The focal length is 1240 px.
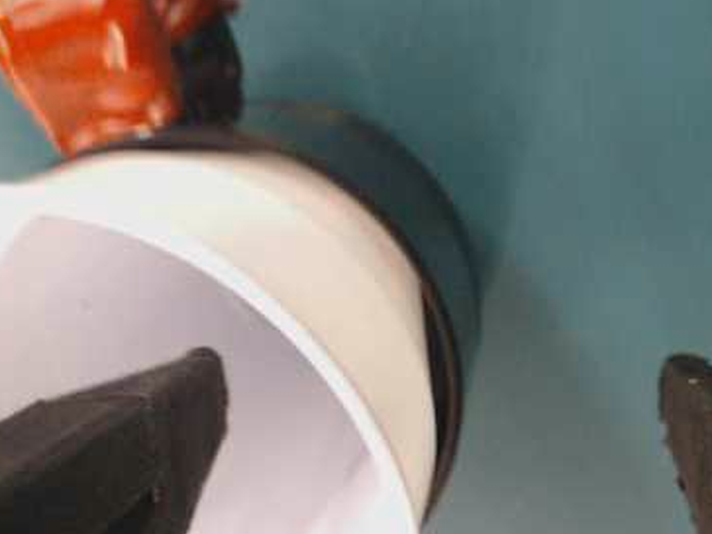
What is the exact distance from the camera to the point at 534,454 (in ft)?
0.760

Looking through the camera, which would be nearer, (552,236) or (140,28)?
(140,28)

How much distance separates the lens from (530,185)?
0.221 meters

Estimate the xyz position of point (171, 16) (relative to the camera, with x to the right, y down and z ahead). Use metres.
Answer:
(-0.026, -0.036, 0.185)

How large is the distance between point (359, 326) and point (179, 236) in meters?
0.024

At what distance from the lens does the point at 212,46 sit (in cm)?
19.8

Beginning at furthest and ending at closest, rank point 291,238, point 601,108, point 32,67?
1. point 601,108
2. point 32,67
3. point 291,238

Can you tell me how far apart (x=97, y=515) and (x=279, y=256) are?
0.173 ft

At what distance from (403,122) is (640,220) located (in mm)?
46

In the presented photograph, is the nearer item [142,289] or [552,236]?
[142,289]

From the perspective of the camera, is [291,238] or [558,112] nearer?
[291,238]

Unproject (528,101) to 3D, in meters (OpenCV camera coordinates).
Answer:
(0.030, -0.029, 0.217)

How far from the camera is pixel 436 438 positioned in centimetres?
17.3

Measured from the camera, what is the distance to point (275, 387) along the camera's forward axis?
0.205 meters

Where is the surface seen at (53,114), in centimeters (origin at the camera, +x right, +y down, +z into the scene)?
(-4.0, -2.0, 17.0)

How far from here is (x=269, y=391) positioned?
0.205 metres

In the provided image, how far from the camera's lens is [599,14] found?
0.212 meters

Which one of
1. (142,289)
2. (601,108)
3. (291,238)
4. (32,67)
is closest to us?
(291,238)

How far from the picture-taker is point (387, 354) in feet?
0.480

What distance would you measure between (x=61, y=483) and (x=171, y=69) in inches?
3.69

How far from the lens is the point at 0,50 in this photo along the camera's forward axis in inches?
6.54

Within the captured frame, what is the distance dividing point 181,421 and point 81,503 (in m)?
0.026

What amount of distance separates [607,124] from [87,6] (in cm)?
9.5
